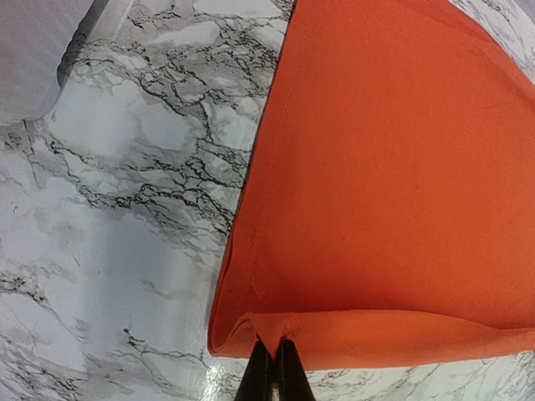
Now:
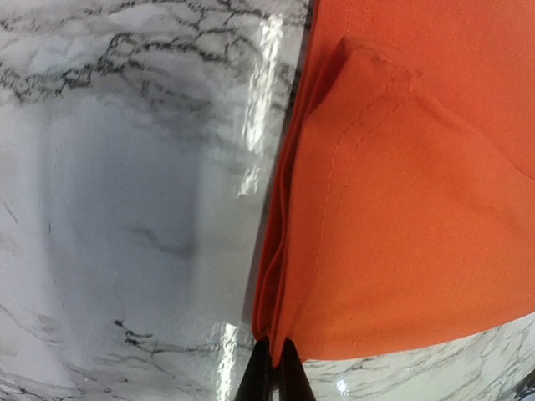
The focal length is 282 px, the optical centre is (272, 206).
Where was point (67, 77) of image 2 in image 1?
[118, 200]
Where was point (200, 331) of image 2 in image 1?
[171, 342]
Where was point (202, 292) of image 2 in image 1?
[175, 319]
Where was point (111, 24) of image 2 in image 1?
[142, 177]
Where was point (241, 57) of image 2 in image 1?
[204, 204]
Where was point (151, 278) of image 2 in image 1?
[149, 308]
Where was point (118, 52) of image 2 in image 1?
[145, 193]
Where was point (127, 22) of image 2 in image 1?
[150, 178]
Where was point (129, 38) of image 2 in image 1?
[150, 187]
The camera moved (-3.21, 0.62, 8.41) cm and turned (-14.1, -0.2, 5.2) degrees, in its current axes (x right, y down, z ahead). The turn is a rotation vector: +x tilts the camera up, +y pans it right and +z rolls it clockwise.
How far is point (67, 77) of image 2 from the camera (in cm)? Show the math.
Same point in image 1: (118, 200)
Lens distortion: too large to triangulate
Depth ≈ 6.2 cm
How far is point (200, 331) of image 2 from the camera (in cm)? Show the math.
Same point in image 1: (171, 342)
Lens distortion: too large to triangulate
Depth ≈ 9.6 cm
